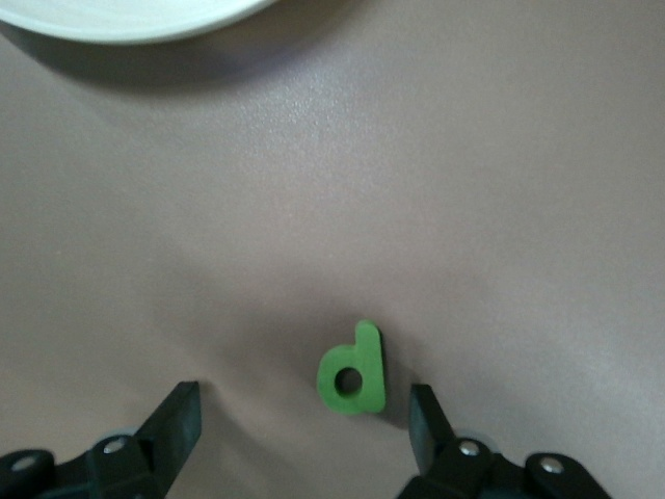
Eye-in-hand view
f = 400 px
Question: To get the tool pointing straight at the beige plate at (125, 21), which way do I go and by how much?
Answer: 6.1 cm to the left, 14.0 cm up

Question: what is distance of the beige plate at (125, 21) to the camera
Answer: roughly 13.5 cm

